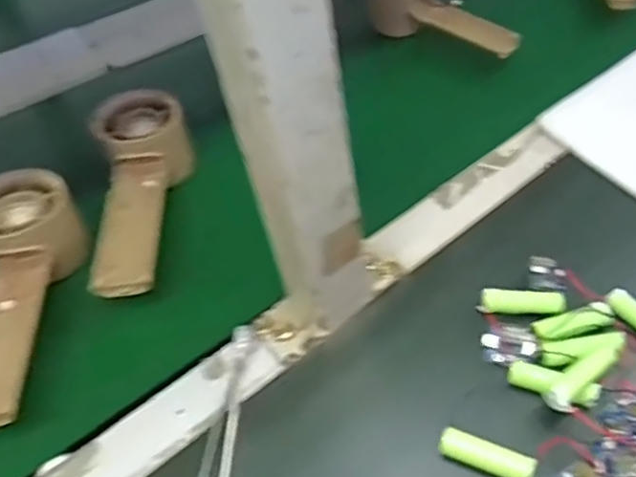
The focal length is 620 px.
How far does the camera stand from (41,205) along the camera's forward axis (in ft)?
1.43

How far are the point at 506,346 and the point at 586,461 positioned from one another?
78mm

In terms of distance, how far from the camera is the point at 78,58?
2.026 feet

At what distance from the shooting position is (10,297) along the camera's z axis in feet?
1.32

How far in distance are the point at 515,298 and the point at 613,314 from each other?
6.2cm

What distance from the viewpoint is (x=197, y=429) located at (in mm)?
373

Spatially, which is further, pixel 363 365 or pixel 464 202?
pixel 464 202

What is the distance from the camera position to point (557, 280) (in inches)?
14.98

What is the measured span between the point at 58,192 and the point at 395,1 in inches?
13.45

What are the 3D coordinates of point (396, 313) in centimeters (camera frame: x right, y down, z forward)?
(5.1, 4.7, 39.3)

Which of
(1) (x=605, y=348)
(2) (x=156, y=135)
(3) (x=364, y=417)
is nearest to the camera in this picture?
(1) (x=605, y=348)

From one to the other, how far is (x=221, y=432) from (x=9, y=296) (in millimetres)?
150

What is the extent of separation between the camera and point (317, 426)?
374 millimetres

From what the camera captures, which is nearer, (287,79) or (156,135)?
(287,79)

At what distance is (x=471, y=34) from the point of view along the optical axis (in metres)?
0.56

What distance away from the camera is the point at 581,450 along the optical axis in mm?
318

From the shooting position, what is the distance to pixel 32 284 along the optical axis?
414 millimetres

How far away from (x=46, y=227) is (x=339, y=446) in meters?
0.23

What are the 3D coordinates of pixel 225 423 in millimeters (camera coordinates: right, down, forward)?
(-47, 100, 362)

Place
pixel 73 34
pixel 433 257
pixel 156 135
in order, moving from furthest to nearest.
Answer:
pixel 73 34 → pixel 156 135 → pixel 433 257

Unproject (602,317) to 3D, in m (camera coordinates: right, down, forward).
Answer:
(0.173, 0.049, 0.354)

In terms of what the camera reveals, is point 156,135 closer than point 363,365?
No

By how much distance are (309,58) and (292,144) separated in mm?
39
